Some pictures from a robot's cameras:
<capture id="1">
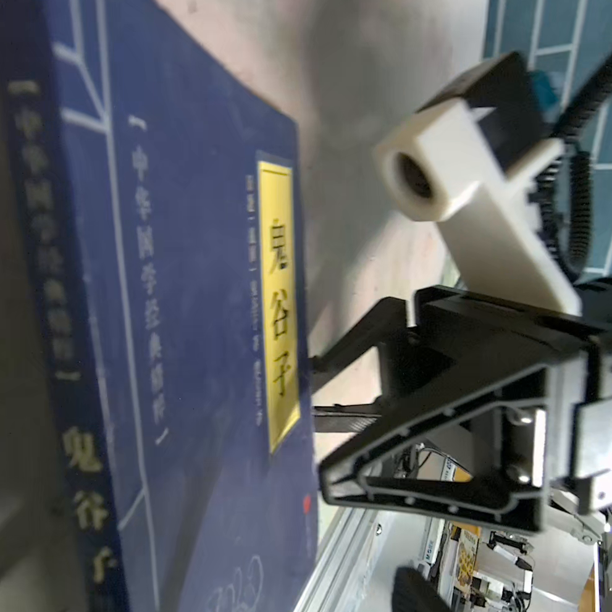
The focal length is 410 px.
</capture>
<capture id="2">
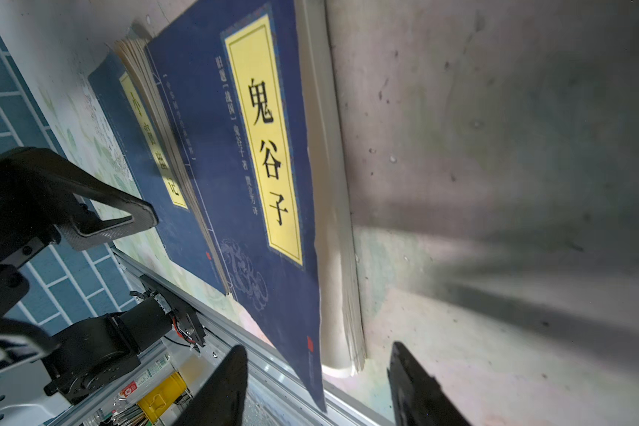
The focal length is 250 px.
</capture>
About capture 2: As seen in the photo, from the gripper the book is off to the left.
